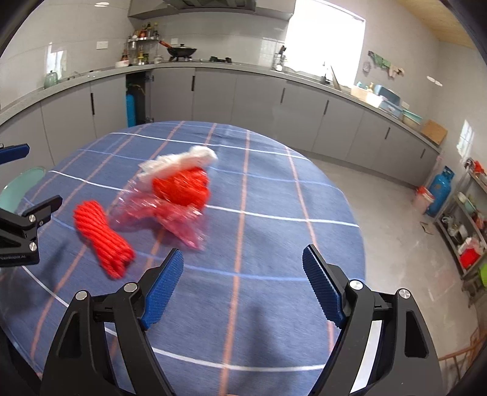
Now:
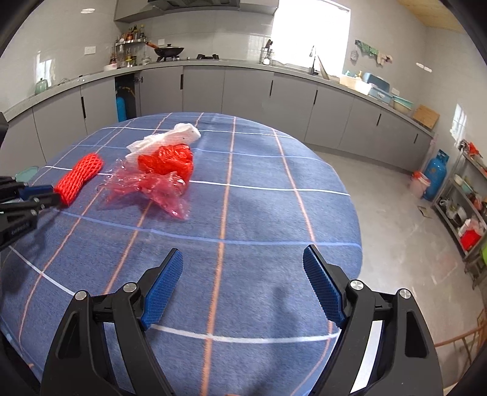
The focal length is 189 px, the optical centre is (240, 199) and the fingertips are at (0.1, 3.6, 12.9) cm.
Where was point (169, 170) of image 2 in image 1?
[185, 199]
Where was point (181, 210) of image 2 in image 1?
[197, 240]
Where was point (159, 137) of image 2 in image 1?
[174, 158]
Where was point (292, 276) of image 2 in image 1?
[301, 312]
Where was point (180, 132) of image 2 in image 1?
[196, 156]
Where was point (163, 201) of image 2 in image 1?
[179, 230]
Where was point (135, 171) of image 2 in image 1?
[149, 195]
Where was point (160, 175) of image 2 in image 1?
[177, 205]
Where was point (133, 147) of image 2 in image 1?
[146, 167]
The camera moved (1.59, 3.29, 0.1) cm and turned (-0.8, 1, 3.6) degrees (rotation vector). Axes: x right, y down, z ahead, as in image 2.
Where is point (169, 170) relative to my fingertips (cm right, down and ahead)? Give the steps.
Match in image 1: (185, 199)
Lens distortion: small
Corrected for the turn = (185, 199) rotated by (0.8, -1, -3.6) degrees = (181, 200)
Shift in y = 200 - 170 = 30 px
Pixels from centre = 200 - 199 = 1 px
Depth = (focal length * move down - pixels from centre * move ahead) / shift = (189 * 3.29 - 1 * 0.1) / 30 = (621.81 - 0.1) / 30 = 621.71 / 30 = 20.7 cm
Right of the camera ≈ -8.3 cm
Down from the camera ≈ -3.4 cm
Offset = (right, down, depth) - fingertips = (-8.3, -3.4, 20.7) - (0.1, 3.6, 12.9) = (-8.4, -7.0, 7.8) cm
Between the fingers? no
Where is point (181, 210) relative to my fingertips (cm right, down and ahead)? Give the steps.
Match in image 1: (197, 240)
Lens distortion: small
Corrected for the turn = (197, 240) rotated by (0.8, -1, -3.6) degrees = (196, 240)
Shift in y = 240 - 210 = 30 px
Pixels from centre = 240 - 199 = 41 px
Depth = (focal length * move down - pixels from centre * move ahead) / shift = (189 * 3.29 - 41 * 0.1) / 30 = (621.81 - 4.1) / 30 = 617.71 / 30 = 20.6 cm
Right of the camera ≈ -6.7 cm
Down from the camera ≈ 1.2 cm
Offset = (right, down, depth) - fingertips = (-6.7, 1.2, 20.6) - (0.1, 3.6, 12.9) = (-6.8, -2.4, 7.7) cm
Between the fingers? no
